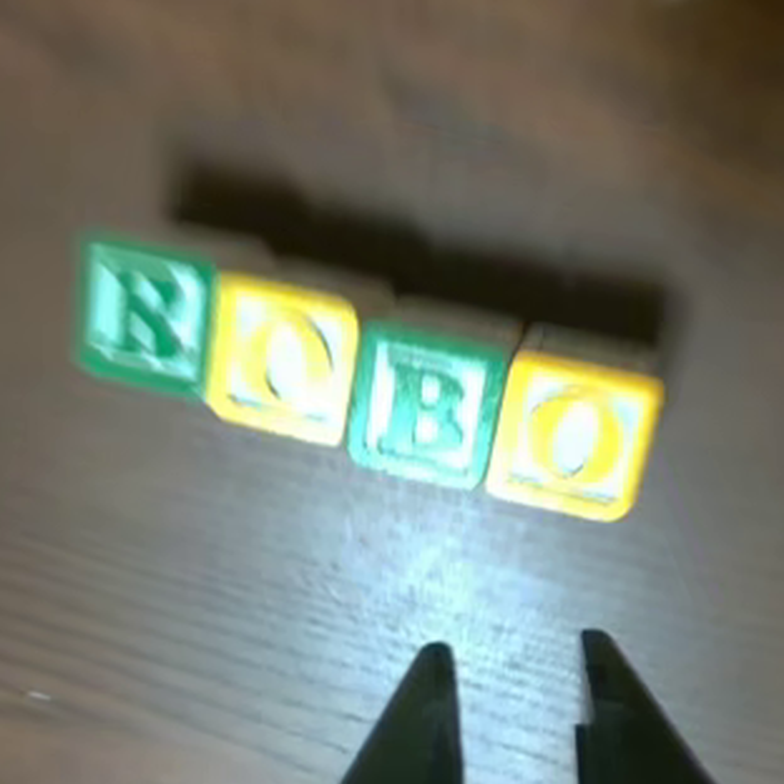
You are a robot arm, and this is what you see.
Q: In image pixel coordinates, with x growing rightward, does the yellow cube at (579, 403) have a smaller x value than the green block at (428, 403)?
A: no
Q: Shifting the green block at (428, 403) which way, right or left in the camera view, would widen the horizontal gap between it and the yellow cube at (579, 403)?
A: left
